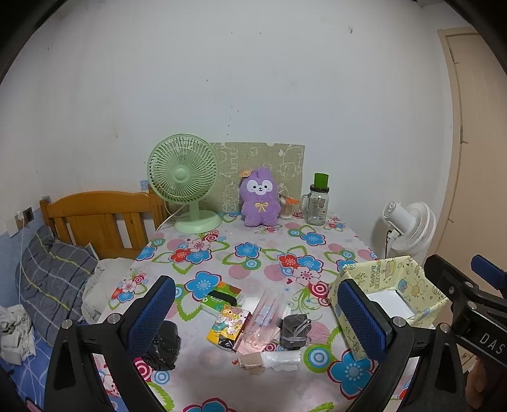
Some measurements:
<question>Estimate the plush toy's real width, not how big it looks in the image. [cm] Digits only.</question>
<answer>13.2</answer>
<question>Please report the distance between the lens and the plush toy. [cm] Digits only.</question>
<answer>67.1</answer>
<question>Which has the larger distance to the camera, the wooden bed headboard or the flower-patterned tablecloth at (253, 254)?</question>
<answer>wooden bed headboard</answer>
